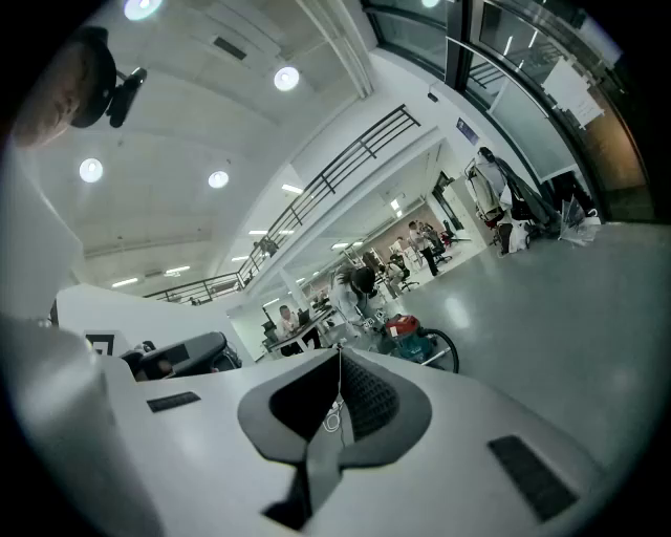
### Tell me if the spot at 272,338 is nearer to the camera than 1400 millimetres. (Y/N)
N

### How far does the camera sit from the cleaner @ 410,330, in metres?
1.221 metres

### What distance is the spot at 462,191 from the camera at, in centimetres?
270.4 centimetres

